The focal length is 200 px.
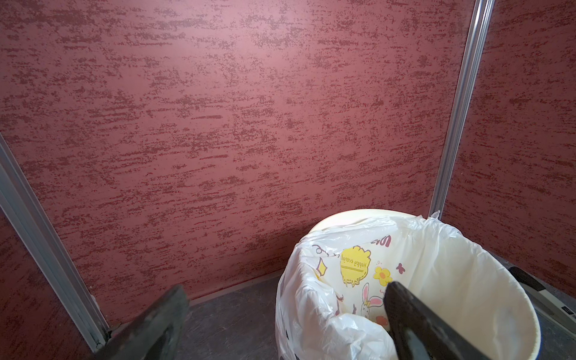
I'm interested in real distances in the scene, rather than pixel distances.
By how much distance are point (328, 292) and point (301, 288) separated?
47 mm

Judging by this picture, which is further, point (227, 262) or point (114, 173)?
point (227, 262)

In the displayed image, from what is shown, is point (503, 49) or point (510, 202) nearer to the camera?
point (503, 49)

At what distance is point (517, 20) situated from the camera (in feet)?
1.86

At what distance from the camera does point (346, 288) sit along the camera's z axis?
33.7 centimetres

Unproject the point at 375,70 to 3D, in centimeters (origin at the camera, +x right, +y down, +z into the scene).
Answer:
(24.8, -27.9, 56.0)

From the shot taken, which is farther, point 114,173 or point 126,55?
point 114,173

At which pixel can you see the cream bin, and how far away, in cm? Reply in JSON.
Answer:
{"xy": [342, 214], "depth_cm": 38.4}

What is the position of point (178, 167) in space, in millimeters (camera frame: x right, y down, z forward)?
(-248, -23, 467)

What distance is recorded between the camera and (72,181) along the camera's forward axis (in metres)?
0.41

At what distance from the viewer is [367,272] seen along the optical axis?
395 mm

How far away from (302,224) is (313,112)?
32.3 centimetres

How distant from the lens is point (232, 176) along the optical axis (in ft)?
1.70

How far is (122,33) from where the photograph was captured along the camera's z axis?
1.181 feet

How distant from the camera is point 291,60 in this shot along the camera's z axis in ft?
1.55

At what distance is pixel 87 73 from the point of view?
0.36 metres

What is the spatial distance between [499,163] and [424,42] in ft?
1.45

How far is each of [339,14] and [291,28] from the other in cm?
12.6
